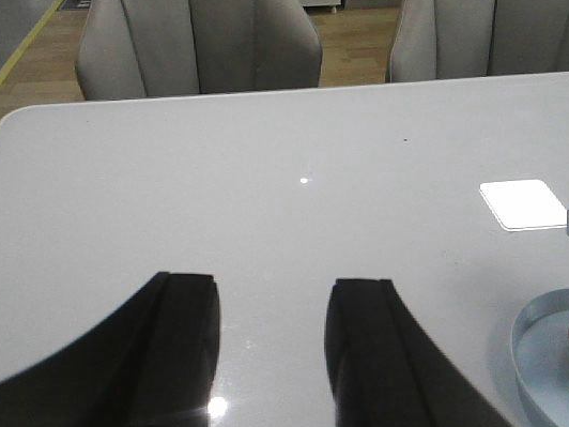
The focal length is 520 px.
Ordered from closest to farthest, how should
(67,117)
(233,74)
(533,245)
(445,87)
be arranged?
(533,245)
(67,117)
(445,87)
(233,74)

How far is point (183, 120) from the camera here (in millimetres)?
828

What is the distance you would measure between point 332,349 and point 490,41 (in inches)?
44.47

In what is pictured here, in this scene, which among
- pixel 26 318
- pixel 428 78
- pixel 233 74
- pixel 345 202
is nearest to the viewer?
pixel 26 318

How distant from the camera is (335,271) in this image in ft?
1.89

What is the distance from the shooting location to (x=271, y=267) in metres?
0.58

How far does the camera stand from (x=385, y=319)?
3.99 inches

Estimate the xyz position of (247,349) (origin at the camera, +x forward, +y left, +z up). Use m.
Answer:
(0.502, 0.035, -0.128)

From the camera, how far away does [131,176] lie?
716mm

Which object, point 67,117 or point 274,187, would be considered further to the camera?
point 67,117

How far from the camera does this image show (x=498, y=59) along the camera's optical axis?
3.592 ft

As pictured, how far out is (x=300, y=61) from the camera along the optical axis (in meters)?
1.06

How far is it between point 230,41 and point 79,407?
1.11 metres

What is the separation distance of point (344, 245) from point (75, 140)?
1.474 ft

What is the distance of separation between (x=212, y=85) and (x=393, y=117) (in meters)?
0.49

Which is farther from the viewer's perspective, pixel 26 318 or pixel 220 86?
pixel 220 86

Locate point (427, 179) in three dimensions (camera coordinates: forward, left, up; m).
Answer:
(0.700, -0.190, 0.046)

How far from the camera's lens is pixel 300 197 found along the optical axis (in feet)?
2.21

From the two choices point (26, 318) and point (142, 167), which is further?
point (142, 167)

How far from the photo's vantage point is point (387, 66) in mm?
1000

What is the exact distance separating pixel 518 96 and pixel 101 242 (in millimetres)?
688

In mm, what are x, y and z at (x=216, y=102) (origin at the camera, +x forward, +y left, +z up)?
(871, 114, 187)

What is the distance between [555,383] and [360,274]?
0.20 meters
